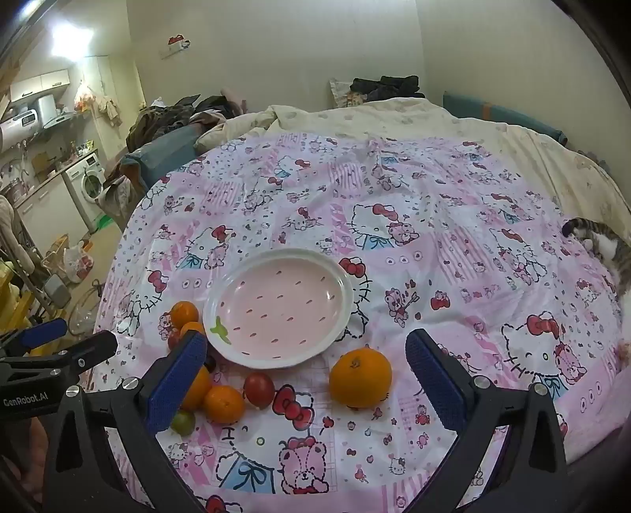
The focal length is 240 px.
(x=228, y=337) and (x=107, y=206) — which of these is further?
(x=107, y=206)

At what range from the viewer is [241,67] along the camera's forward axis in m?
1.158

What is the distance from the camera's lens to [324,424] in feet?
0.643

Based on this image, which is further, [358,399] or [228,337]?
[228,337]

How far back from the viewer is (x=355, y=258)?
36.2 centimetres

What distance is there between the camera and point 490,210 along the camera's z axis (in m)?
0.384

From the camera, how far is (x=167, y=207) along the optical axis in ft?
1.720

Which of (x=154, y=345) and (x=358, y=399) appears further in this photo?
(x=154, y=345)

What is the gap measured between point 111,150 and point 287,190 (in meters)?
2.906

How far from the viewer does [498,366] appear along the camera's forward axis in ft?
0.623

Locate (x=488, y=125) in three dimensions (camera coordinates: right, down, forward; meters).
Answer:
(0.766, -0.577, 0.685)

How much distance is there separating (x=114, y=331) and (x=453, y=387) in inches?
16.47

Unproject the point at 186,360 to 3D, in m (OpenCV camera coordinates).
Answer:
(-0.052, 0.042, 0.090)

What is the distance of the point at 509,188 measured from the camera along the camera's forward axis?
1.480 ft

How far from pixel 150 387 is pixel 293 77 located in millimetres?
1728

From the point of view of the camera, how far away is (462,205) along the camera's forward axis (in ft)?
1.353

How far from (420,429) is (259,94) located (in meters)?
1.730

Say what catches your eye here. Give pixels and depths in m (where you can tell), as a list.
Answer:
- cream duvet (394, 118): 0.989 m
- small orange (223, 403): 0.203 m
- lone orange (360, 377): 0.198 m
- cat (603, 249)
- red tomato (259, 390): 0.220 m
